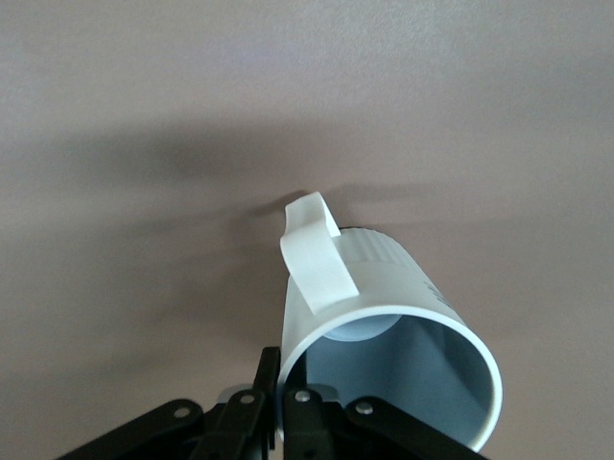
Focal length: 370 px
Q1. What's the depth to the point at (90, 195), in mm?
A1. Somewhere near 189 mm.

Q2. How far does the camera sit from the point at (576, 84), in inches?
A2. Around 6.9 in.

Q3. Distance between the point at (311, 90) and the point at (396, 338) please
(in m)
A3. Best guess: 0.136 m.

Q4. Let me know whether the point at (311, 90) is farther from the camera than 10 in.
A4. no

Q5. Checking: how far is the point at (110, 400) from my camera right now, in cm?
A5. The depth is 23.9 cm.

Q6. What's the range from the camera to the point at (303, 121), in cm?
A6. I'd estimate 17.9 cm.

